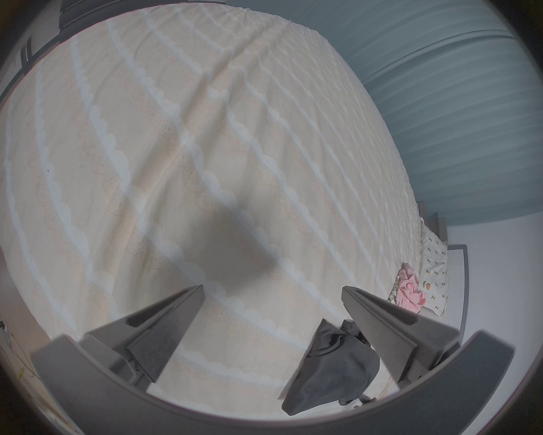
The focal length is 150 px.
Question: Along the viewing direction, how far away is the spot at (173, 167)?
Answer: 122 millimeters.

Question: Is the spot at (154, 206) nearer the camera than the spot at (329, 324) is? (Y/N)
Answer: Y.

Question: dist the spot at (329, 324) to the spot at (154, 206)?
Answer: 299 millimeters.

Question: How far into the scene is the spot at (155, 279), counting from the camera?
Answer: 110 millimeters.

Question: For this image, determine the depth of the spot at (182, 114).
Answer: 129 millimeters.

